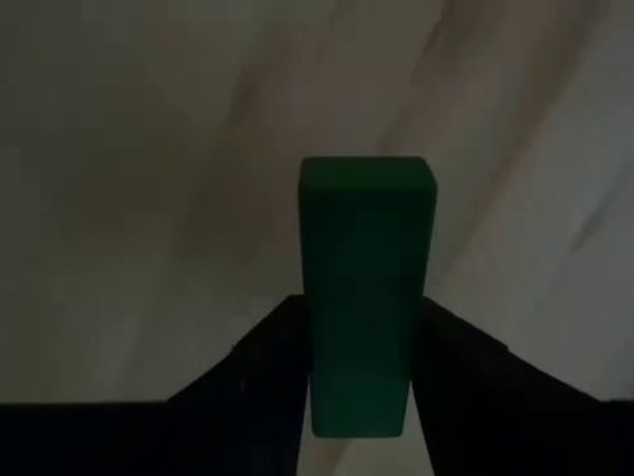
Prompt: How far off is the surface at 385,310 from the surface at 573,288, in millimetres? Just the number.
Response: 111

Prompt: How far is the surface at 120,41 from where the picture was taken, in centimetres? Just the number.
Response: 10.4

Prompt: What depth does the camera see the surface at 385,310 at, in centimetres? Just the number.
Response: 8.8

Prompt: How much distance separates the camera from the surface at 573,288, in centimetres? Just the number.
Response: 16.1

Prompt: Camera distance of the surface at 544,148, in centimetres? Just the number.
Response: 13.8

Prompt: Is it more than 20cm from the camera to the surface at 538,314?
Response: Nope

